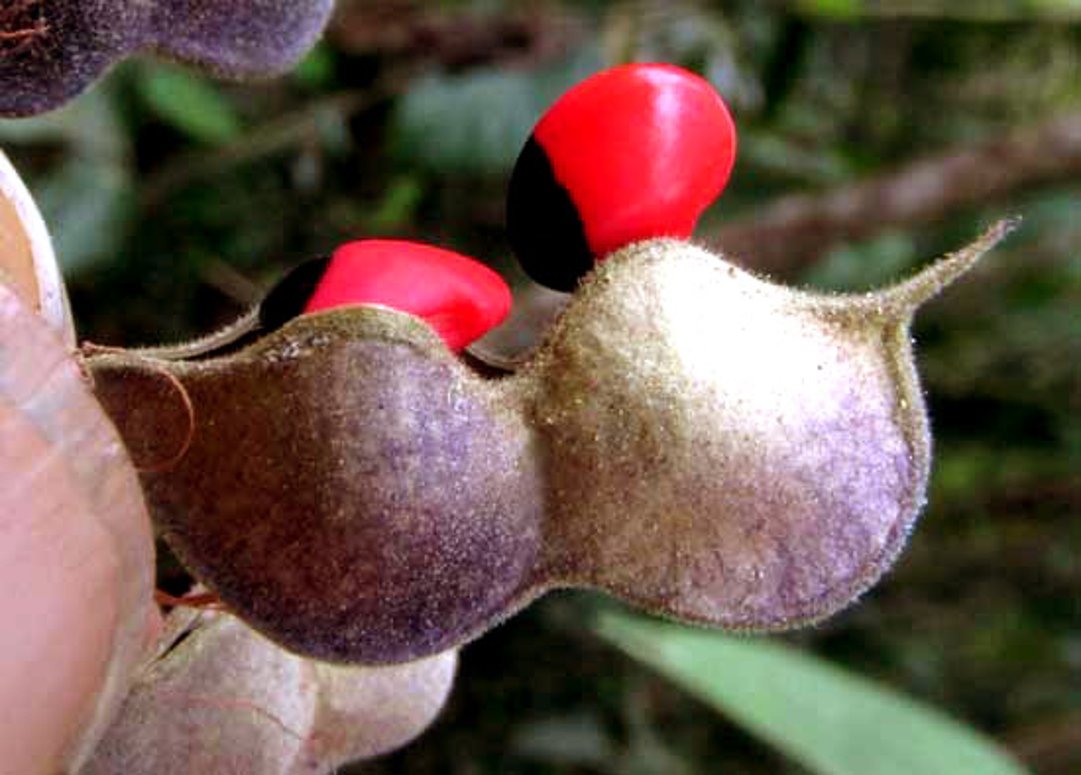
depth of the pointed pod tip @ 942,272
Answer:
55 millimetres
